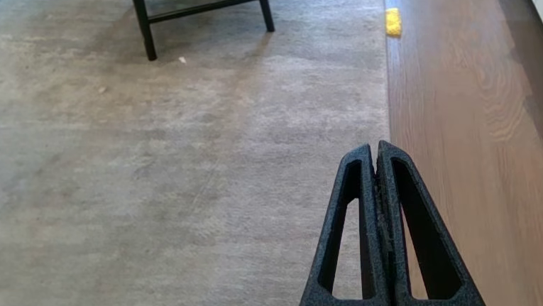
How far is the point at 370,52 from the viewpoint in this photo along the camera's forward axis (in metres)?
1.47

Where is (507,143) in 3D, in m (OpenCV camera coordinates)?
(0.622, -0.025, 1.138)

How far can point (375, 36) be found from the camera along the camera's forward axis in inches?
60.03

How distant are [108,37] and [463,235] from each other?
4.355ft

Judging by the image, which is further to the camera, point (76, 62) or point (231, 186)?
point (76, 62)

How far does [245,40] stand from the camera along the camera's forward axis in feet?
5.16

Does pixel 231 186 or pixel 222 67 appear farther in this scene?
pixel 222 67

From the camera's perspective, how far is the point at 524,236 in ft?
3.10

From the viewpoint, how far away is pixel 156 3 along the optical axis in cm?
180.0

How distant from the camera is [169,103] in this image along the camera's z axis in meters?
1.39

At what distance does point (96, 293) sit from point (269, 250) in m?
0.37

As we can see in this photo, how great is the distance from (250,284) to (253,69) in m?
0.73

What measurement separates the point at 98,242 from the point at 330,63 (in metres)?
0.83

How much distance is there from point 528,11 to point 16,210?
1.69 metres

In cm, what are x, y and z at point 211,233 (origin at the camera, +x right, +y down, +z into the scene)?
(-13.2, 18.7, 106.0)

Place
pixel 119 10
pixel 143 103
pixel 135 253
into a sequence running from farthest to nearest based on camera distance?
pixel 119 10, pixel 143 103, pixel 135 253

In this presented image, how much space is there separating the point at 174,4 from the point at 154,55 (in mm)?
327

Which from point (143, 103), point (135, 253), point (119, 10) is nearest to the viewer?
point (135, 253)

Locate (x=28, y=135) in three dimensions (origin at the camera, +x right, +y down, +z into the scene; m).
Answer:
(-0.660, -0.044, 1.364)

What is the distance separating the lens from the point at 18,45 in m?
1.69

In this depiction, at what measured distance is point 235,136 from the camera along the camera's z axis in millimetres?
1266

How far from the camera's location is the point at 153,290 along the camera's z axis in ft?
3.21

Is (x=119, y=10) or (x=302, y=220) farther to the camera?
(x=119, y=10)
